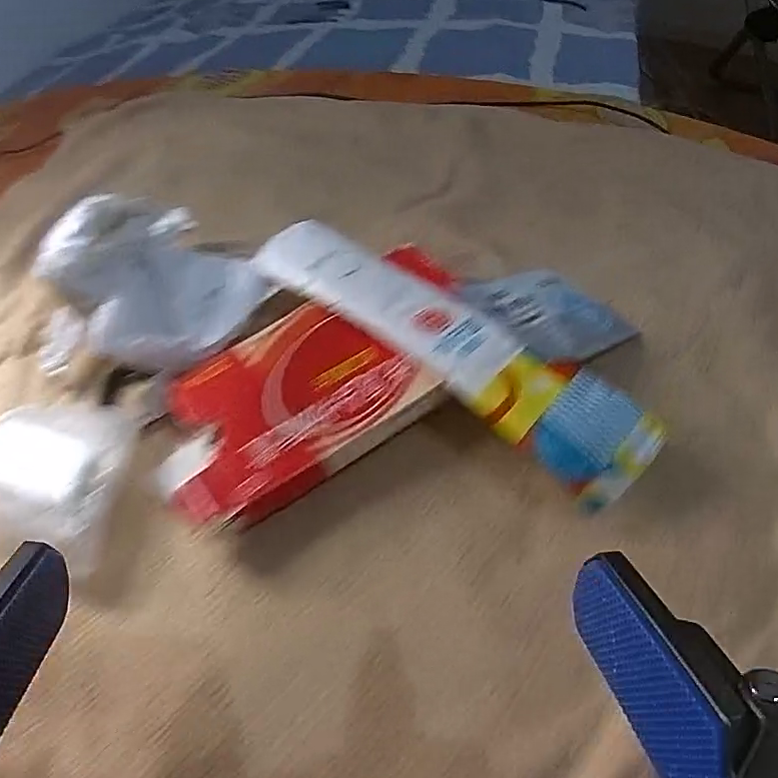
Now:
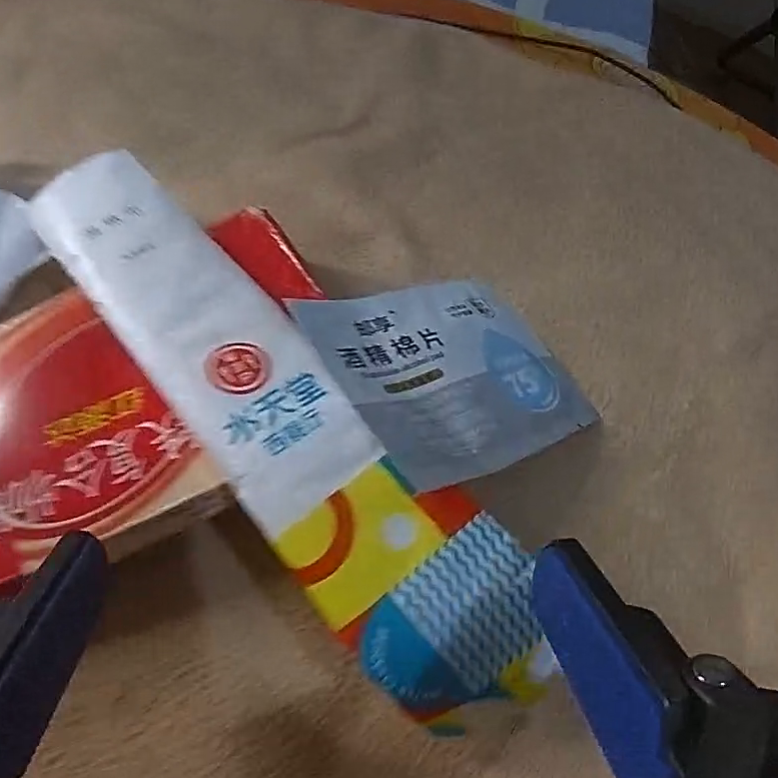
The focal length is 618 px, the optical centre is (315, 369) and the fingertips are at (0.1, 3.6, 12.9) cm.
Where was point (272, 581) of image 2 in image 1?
[464, 446]
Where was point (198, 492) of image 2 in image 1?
[423, 392]
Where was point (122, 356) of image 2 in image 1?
[355, 332]
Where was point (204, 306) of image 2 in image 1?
[402, 295]
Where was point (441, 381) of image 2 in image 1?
[542, 318]
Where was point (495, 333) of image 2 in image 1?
[567, 293]
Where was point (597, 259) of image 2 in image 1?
[623, 244]
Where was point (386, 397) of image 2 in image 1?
[515, 327]
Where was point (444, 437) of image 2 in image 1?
[552, 343]
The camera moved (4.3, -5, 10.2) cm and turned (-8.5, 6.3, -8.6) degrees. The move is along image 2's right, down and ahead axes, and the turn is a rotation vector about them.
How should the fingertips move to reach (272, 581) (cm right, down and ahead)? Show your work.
Match in image 1: (464, 446)
Lens distortion: small
Without the rotation = (464, 446) rotated by (8.5, -6.3, 8.6) degrees = (387, 369)
Disparity in y = 369 − 581 = -212 px
Pixels from centre = 369 − 369 = 0 px
Depth = (focal length × move down − pixels from centre × move ahead) / disparity = (618 × (-5) − 0 × 10.2) / (-212) = (-3090 − 0) / (-212) = -3090 / (-212) = 14.6 cm
Right of the camera ≈ -1.1 cm
Down from the camera ≈ 5.2 cm
Offset = (right, down, depth) − fingertips = (-1.1, 5.2, 14.6) − (0.1, 3.6, 12.9) = (-1.2, 1.6, 1.7) cm
Between the fingers? no
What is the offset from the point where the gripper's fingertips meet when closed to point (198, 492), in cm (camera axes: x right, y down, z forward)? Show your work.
Match in image 1: (423, 392)
Lens distortion: small
Without the rotation = (423, 392) rotated by (8.5, -6.3, 8.6) degrees = (357, 311)
Disparity in y = 311 − 492 = -181 px
Pixels from centre = 311 − 369 = -58 px
Depth = (focal length × move down − pixels from centre × move ahead) / disparity = (618 × (-5) − (-58) × 10.2) / (-181) = (-3090 − (-591.6)) / (-181) = -2498.4 / (-181) = 13.8 cm
Right of the camera = (x − centre x) × depth / focal length = (198 − 315) × 13.8 / 618 = -2.6 cm
Down from the camera = (y − centre y) × depth / focal length = (492 − 369) × 13.8 / 618 = 2.7 cm
Offset = (right, down, depth) − fingertips = (-2.6, 2.7, 13.8) − (0.1, 3.6, 12.9) = (-2.7, -0.9, 0.9) cm
Between the fingers? maybe
